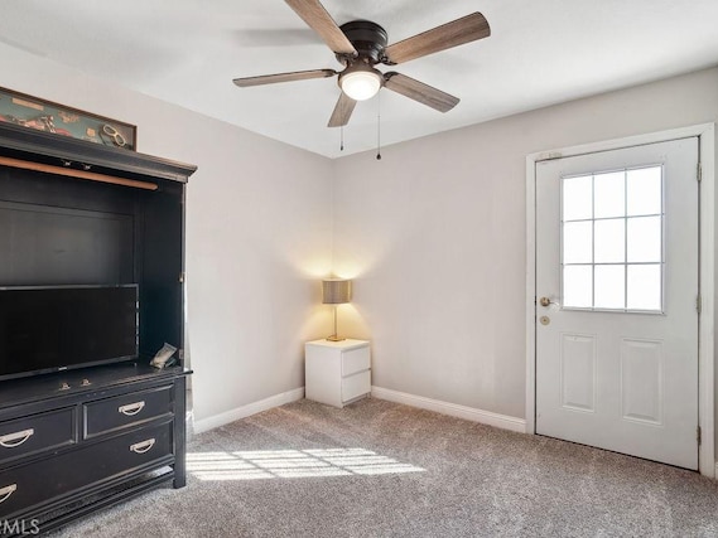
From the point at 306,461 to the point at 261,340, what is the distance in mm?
1297

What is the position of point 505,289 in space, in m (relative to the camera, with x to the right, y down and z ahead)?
(1.19, 0.16, 3.34)

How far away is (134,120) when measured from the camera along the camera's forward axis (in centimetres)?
287

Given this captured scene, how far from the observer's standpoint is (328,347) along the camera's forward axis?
3910 mm

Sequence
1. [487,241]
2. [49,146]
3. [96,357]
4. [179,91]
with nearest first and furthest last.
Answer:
[49,146], [96,357], [179,91], [487,241]

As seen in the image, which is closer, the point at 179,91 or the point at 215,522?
the point at 215,522

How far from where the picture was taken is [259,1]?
6.33 ft

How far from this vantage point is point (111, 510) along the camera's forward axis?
7.13 ft

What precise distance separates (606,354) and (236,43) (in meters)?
3.09

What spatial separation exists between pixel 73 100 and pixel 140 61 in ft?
1.73

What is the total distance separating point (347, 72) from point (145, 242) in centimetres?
179

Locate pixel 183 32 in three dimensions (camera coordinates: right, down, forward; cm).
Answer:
(-92, -125, 218)

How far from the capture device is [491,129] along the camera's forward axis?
3399 millimetres

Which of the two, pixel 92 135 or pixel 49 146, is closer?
pixel 49 146

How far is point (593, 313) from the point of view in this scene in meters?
2.92

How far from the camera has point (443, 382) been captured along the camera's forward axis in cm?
369

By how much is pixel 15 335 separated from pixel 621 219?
370 cm

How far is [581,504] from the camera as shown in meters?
2.24

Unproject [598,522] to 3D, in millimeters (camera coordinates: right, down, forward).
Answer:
(1219, 1289, 2085)

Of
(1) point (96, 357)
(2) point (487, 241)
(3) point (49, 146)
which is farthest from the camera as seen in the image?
(2) point (487, 241)

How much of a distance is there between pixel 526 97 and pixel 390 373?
2678 millimetres

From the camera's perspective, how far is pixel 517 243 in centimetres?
327

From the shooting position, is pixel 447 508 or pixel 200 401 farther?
pixel 200 401
